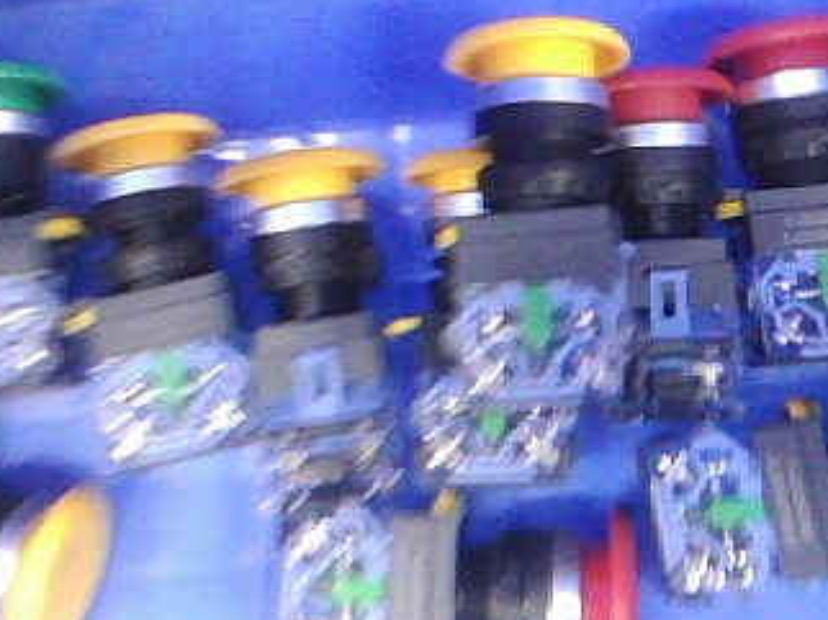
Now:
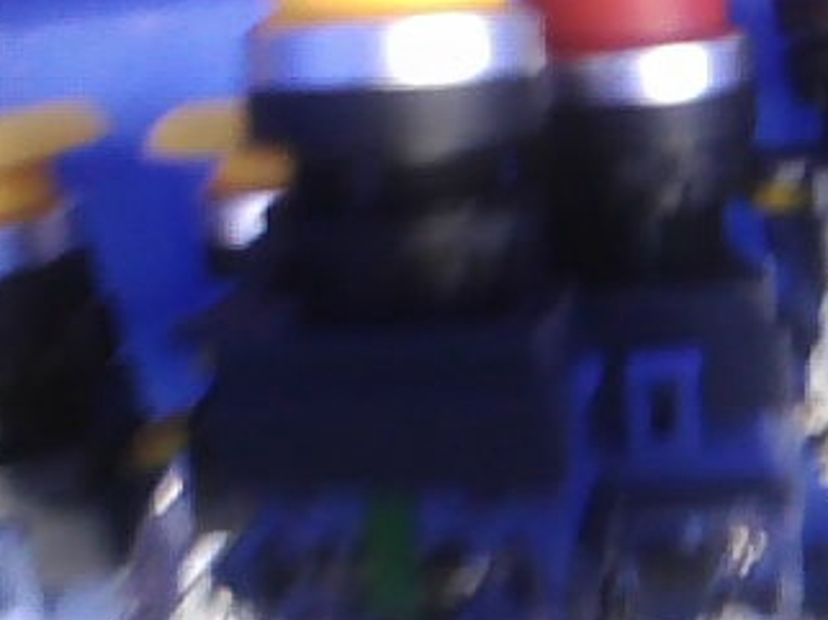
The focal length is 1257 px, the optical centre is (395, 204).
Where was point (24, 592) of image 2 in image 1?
[334, 385]
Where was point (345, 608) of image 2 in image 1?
[513, 342]
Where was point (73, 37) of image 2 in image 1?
[351, 139]
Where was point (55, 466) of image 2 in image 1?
[353, 318]
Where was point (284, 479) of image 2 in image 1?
[485, 280]
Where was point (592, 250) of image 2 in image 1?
[632, 224]
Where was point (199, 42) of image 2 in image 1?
[419, 143]
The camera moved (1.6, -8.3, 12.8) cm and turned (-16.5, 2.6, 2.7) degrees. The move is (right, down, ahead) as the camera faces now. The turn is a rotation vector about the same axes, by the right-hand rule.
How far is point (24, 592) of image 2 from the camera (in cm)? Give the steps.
In image 1: (334, 385)
Lens distortion: small
Corrected for the turn = (334, 385) rotated by (16.5, -2.6, -2.7) degrees = (276, 25)
Parallax in y = 25 - 592 = -567 px
Pixels from centre = 25 - 204 = -179 px
Depth = (focal length · move down - pixels from centre · move ahead) / parallax = (1257 · (-8.3) - (-179) · 12.8) / (-567) = (-10433.1 - (-2291.2)) / (-567) = -8141.9 / (-567) = 14.4 cm
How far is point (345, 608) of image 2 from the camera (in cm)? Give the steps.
In image 1: (513, 342)
Lens distortion: small
Corrected for the turn = (513, 342) rotated by (16.5, -2.6, -2.7) degrees = (454, -27)
Parallax in y = -27 - 608 = -635 px
Pixels from centre = -27 - 204 = -231 px
Depth = (focal length · move down - pixels from centre · move ahead) / parallax = (1257 · (-8.3) - (-231) · 12.8) / (-635) = (-10433.1 - (-2956.8)) / (-635) = -7476.3 / (-635) = 11.8 cm
